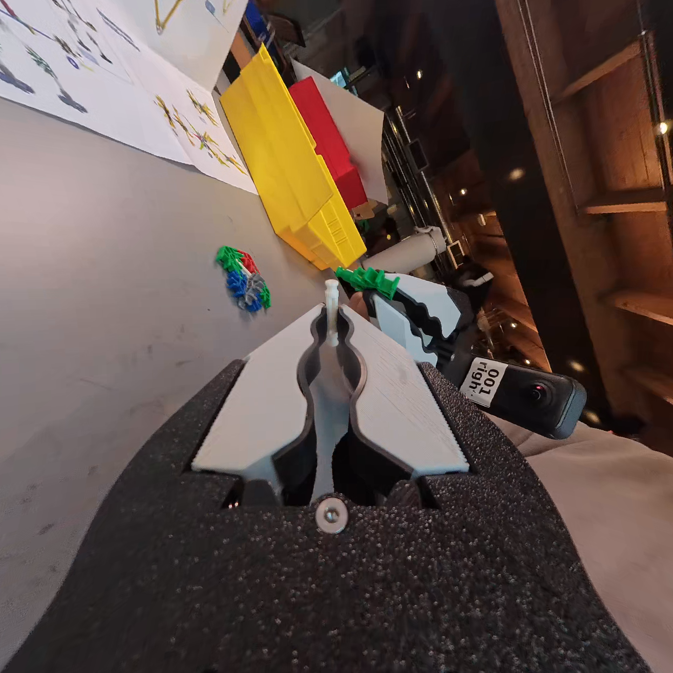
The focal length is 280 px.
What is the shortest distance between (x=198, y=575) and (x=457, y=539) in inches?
1.69

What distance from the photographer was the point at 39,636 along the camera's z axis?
0.042 meters

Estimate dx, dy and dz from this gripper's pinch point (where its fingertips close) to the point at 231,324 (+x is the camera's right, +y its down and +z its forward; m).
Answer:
(-0.079, 0.005, 0.059)

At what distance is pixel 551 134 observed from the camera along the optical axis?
3185 millimetres

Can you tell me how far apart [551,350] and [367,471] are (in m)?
5.222

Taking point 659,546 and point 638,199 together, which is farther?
point 638,199

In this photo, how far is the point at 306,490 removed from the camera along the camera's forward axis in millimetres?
197

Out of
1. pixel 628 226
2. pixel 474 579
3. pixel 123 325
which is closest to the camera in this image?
pixel 474 579

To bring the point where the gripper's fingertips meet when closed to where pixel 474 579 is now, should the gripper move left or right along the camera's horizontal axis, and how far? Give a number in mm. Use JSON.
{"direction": "right", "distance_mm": 22}

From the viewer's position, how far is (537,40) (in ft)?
9.517

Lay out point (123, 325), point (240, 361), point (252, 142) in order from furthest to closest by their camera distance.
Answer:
1. point (252, 142)
2. point (123, 325)
3. point (240, 361)

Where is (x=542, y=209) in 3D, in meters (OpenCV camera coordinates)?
(2.538, -1.570, 3.480)

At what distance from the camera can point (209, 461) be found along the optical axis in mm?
65

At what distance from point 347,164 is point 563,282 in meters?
4.297

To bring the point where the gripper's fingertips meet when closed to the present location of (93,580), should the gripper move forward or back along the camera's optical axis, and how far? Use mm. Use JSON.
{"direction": "back", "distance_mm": 106}

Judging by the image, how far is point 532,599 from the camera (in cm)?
4.3

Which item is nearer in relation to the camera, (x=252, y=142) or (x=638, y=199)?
(x=252, y=142)

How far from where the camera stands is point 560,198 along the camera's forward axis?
11.217 feet

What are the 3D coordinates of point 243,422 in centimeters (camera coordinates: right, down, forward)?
(-2.5, 2.3, 7.5)

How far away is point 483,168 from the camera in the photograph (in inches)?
134.91

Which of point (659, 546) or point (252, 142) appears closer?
point (659, 546)

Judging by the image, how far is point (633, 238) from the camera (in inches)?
126.94

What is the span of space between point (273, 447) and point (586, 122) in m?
4.741

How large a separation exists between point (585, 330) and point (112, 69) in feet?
17.262

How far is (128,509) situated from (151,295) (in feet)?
0.421

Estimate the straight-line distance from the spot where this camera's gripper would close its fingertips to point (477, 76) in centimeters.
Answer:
436.7

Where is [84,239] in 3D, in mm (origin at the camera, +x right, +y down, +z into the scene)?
(-119, -46, 133)
